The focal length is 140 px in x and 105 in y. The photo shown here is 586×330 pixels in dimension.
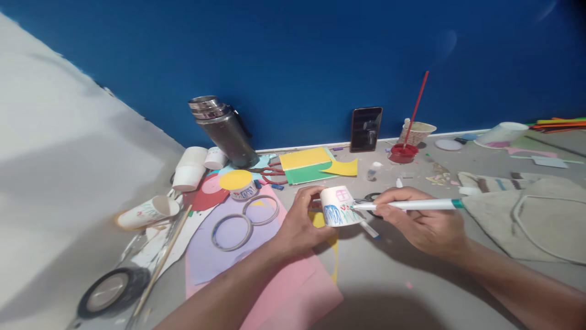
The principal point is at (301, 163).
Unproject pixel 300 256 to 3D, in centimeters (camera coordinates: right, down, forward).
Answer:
(-0.1, 21.1, 24.8)

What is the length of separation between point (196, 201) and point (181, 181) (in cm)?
8.2

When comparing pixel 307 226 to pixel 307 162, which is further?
pixel 307 162

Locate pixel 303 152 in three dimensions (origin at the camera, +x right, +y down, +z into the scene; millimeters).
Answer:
(8, -47, 463)

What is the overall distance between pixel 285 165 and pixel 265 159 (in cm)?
8.3

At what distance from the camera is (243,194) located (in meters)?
0.343

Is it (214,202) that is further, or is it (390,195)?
(214,202)

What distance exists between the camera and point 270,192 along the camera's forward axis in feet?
1.184

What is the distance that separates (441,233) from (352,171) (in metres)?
0.255

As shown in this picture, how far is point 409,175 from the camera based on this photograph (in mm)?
363

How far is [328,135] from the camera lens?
51.2 centimetres

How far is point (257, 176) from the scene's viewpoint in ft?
1.349

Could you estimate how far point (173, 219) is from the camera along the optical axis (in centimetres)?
33.9

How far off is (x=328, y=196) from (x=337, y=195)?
0.016 m

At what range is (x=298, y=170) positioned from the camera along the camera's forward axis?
1.322ft

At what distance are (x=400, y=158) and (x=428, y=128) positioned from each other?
0.465ft

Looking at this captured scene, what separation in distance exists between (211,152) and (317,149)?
33.0 centimetres

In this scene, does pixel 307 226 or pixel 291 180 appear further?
pixel 291 180

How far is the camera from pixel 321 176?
0.387 metres

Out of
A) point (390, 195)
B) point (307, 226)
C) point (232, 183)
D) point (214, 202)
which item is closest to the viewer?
point (390, 195)

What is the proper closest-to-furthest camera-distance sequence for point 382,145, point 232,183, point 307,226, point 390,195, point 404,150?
1. point 390,195
2. point 307,226
3. point 232,183
4. point 404,150
5. point 382,145

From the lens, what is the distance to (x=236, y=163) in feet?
1.434

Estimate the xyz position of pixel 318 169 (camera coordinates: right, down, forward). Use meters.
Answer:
(0.048, 0.019, 0.404)
